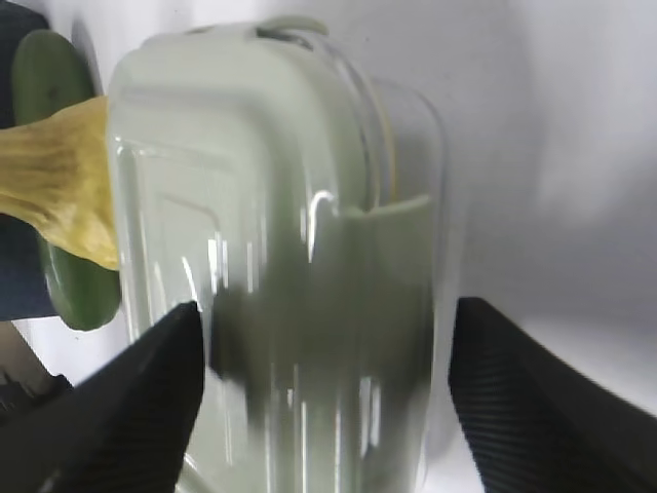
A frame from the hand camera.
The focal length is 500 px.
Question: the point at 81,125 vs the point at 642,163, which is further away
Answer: The point at 81,125

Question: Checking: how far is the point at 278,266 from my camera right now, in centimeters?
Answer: 9.8 centimeters

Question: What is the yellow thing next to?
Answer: It is next to a shiny, dark green rounded object at the left of the photo.

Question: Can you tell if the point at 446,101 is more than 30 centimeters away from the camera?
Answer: No

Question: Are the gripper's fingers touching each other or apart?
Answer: Apart.

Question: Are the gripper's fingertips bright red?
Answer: No, they're black.

